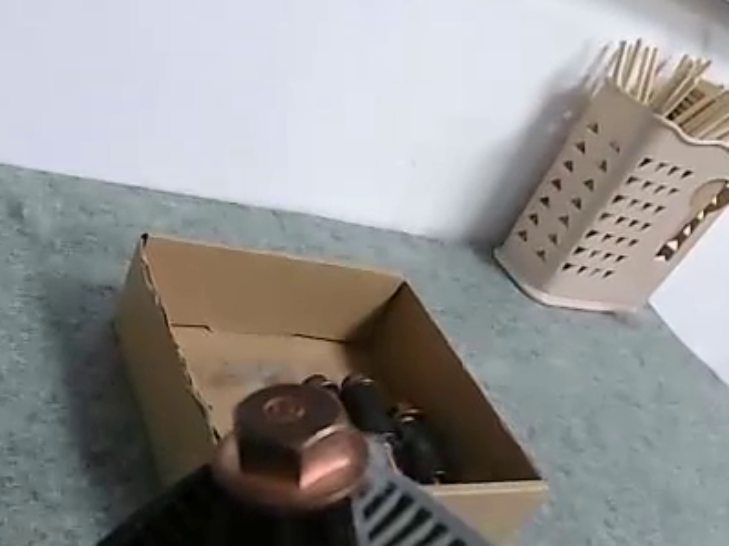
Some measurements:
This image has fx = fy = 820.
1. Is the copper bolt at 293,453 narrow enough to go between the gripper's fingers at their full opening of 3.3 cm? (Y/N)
Y
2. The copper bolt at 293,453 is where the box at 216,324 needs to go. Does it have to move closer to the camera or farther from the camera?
Closer
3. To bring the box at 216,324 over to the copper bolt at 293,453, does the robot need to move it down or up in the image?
Down
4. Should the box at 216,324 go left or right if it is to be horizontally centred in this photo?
Right
